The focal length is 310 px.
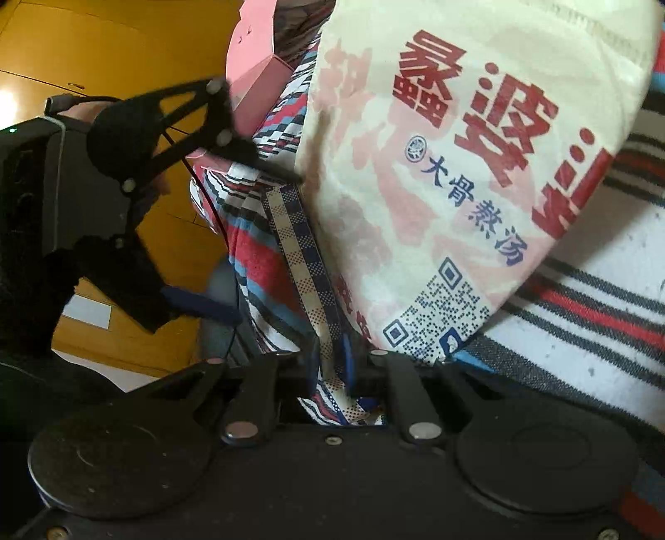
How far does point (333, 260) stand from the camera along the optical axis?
0.524 feet

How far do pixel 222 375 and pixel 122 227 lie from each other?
127 mm

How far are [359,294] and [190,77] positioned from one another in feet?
4.983

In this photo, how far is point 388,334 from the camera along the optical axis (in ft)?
0.423

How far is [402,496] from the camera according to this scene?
0.039 meters

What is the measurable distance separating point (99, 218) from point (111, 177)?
0.026 meters

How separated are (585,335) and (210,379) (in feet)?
0.360

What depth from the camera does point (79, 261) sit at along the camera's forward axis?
0.144 meters

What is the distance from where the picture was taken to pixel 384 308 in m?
0.131

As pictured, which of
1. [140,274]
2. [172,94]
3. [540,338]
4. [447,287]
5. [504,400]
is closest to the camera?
[504,400]

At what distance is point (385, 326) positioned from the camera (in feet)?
0.427

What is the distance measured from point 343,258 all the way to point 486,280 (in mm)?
77

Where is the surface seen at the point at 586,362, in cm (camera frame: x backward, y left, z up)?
(-6.7, -7.6, -2.8)

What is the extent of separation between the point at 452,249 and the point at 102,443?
112 millimetres

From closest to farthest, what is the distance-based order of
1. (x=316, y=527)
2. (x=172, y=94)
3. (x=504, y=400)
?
(x=316, y=527), (x=504, y=400), (x=172, y=94)

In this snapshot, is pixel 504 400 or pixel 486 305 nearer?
pixel 504 400

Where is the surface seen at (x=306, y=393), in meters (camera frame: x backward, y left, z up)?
(-0.092, 0.009, -0.039)

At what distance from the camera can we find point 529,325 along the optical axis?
3.40 inches

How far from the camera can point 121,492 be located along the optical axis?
3.0 centimetres

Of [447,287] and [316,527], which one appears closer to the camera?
[316,527]

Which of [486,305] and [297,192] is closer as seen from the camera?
[486,305]

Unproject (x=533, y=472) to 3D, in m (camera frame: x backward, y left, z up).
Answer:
(-0.037, -0.035, -0.036)

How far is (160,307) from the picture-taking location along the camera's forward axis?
177 millimetres
